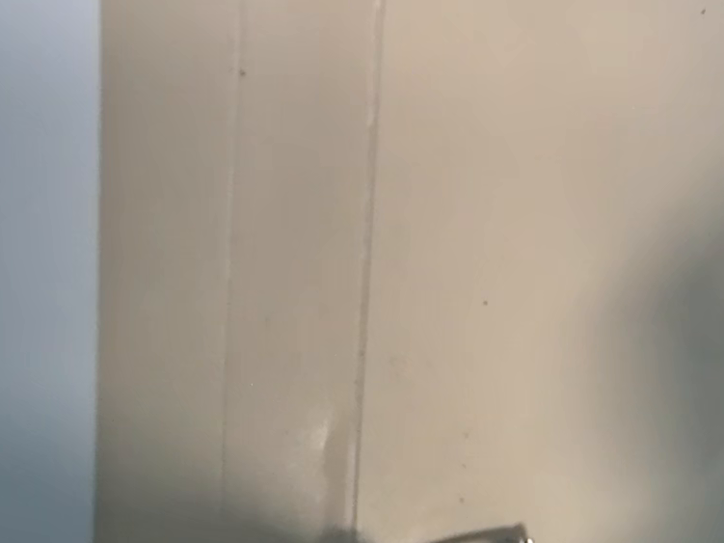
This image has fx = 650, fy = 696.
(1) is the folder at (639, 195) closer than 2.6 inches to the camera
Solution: No
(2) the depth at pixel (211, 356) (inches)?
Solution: 3.3 inches
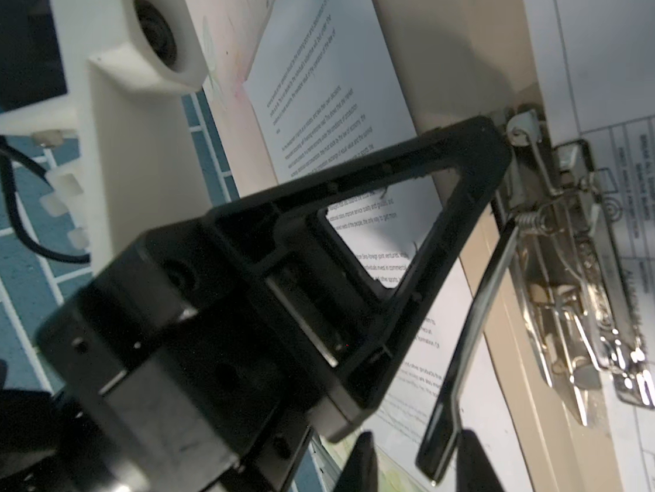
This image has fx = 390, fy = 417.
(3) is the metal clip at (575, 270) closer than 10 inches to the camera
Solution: Yes
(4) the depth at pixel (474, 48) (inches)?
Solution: 4.3 inches
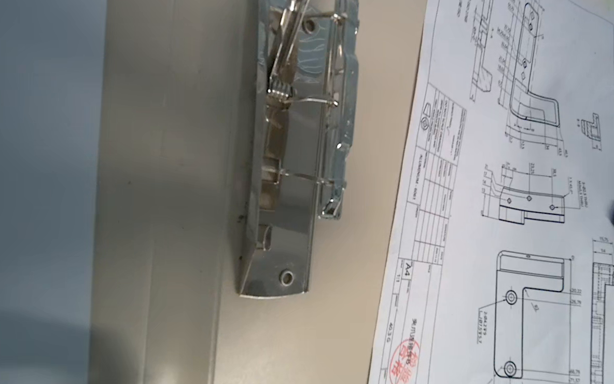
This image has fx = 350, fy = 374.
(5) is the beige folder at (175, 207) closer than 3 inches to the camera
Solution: No
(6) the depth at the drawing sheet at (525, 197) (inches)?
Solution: 8.8 inches
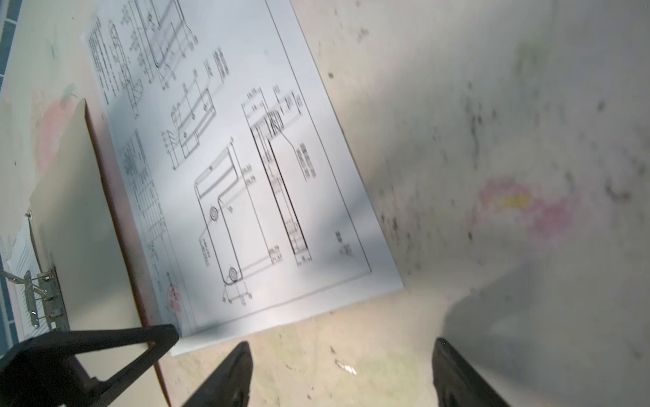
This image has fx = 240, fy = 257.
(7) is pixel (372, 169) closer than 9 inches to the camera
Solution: Yes
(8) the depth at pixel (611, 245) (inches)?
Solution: 2.7 inches
